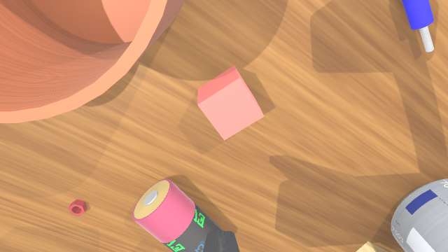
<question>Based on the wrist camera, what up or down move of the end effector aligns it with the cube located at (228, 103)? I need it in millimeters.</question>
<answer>28 up</answer>
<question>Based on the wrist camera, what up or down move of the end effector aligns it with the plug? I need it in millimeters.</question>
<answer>66 up</answer>
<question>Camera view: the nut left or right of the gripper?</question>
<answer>left</answer>
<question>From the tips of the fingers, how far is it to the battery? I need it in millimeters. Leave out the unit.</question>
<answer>75</answer>
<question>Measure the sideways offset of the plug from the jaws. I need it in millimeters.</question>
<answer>110 to the right</answer>
